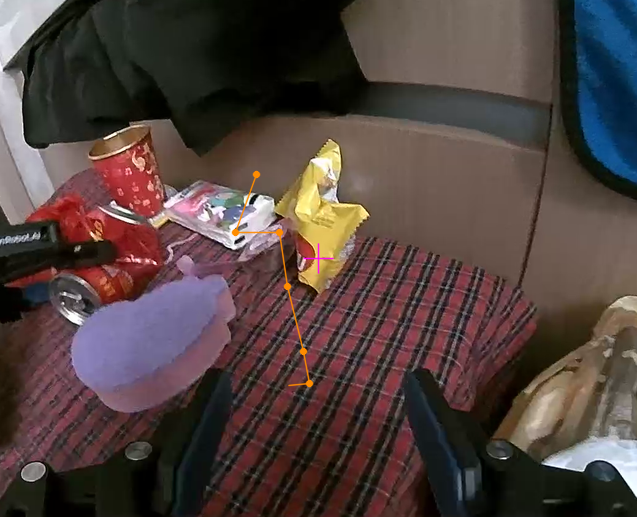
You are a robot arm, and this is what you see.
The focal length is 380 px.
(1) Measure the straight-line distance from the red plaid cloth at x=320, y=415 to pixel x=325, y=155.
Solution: Just about 175 millimetres.
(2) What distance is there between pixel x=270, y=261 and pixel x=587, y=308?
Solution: Best guess: 235 millimetres.
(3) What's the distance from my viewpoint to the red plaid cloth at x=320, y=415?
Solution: About 179 millimetres.
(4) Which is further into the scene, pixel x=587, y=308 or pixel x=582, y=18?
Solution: pixel x=587, y=308
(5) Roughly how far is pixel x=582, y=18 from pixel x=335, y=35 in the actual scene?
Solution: My estimate is 136 millimetres.
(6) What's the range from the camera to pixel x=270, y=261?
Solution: About 283 millimetres from the camera.
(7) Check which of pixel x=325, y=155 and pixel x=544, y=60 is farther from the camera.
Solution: pixel x=325, y=155
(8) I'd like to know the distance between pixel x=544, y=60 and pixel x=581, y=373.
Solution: Estimated: 164 millimetres.
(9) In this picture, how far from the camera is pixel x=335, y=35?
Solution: It's about 191 millimetres away.
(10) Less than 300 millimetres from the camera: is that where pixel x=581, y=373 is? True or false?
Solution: true
